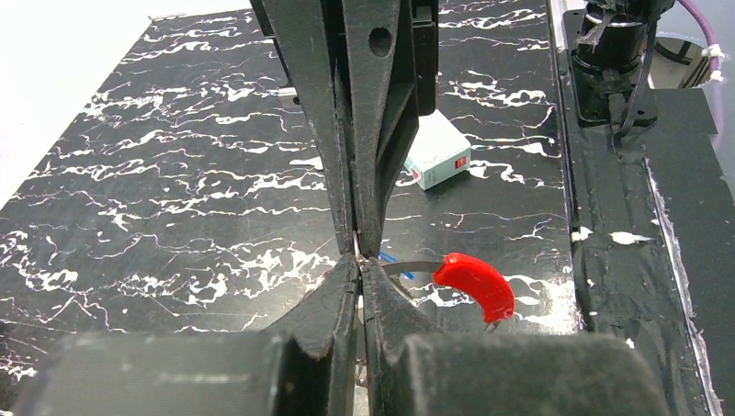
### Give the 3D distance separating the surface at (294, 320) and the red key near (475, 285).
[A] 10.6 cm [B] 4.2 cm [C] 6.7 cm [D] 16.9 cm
A

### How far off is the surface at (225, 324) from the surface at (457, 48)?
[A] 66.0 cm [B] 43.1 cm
B

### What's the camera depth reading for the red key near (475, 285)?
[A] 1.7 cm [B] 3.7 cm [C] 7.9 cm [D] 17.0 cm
D

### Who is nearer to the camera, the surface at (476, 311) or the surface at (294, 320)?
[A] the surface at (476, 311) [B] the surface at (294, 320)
B

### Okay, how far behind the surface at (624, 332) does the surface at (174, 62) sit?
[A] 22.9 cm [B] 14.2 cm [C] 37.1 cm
C

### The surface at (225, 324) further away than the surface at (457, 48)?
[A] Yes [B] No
B

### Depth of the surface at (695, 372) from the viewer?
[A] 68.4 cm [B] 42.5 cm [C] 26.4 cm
C

